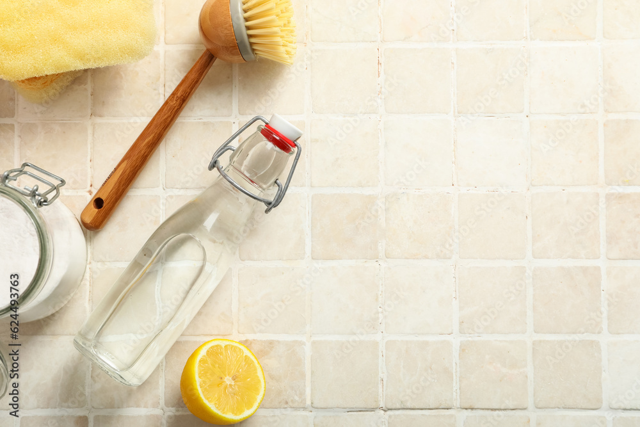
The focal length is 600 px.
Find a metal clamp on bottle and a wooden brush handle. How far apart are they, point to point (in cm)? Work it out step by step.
Metal clamp on bottle: pixel (237, 185), depth ≈ 37.9 cm
Wooden brush handle: pixel (143, 148), depth ≈ 41.5 cm
Gap across the image ≈ 7.5 cm
Depth gap = 41.5 - 37.9 = 3.6 cm
Total distance = √(gap across the image² + depth gap²) = √(7.5² + 3.6²) = 8.3 cm
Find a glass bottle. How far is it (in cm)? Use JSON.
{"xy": [185, 258], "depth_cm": 39.5}
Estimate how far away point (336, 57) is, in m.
0.429
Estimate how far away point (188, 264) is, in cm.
39.6
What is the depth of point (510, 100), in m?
0.430
